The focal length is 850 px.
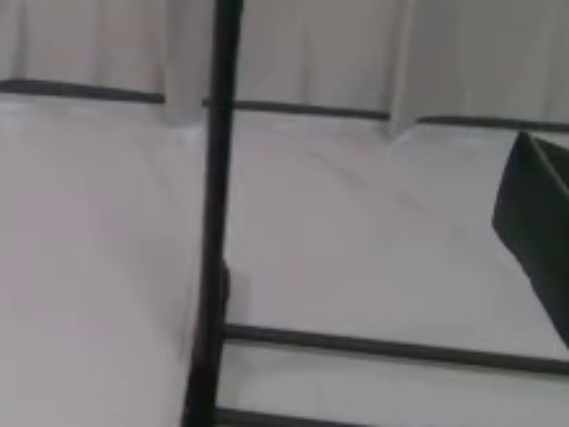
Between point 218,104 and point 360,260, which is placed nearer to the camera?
point 218,104

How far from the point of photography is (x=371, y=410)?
1.061m

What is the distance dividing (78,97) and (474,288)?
2.505 feet

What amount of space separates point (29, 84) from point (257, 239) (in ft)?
1.844

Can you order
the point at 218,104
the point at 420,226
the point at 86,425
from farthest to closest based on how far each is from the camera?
1. the point at 420,226
2. the point at 86,425
3. the point at 218,104

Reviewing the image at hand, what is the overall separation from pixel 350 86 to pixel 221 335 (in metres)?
0.599

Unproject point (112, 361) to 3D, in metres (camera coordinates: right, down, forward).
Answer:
(-0.220, 0.189, 1.063)

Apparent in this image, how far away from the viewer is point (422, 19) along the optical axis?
1406 millimetres

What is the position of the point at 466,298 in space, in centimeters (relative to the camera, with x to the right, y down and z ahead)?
(24.3, 11.7, 124.1)

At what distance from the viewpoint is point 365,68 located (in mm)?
1494

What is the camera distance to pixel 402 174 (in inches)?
57.96

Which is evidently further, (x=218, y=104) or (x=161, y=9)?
(x=161, y=9)

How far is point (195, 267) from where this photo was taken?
1.212m

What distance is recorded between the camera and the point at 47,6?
139.2 centimetres

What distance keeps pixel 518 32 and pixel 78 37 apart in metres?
0.730

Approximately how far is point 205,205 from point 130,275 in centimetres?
34.6

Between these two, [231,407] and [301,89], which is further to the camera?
[301,89]

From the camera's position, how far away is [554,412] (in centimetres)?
109.7

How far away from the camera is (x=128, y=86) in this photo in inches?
58.69

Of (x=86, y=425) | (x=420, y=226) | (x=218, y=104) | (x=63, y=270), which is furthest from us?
(x=420, y=226)

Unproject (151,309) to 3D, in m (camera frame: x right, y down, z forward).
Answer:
(-0.183, 0.131, 1.143)

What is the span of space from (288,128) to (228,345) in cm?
54.0

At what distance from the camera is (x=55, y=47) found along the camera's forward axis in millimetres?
1450
